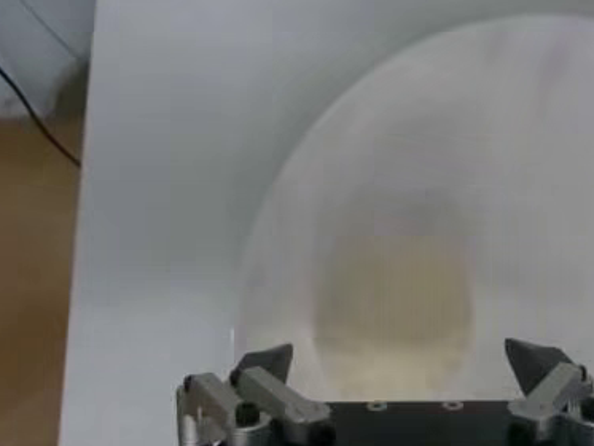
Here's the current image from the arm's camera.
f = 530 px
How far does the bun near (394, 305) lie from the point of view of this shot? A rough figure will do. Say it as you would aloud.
twenty-six centimetres
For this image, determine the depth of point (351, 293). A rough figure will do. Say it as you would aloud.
twenty-five centimetres
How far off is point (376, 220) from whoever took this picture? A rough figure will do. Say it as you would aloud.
twenty-five centimetres
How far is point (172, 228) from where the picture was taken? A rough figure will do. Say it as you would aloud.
twenty-six centimetres
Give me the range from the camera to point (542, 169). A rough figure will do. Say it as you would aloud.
twenty-five centimetres
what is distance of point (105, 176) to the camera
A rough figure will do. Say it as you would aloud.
twenty-six centimetres
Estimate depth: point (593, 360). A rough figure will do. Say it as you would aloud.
twenty-six centimetres
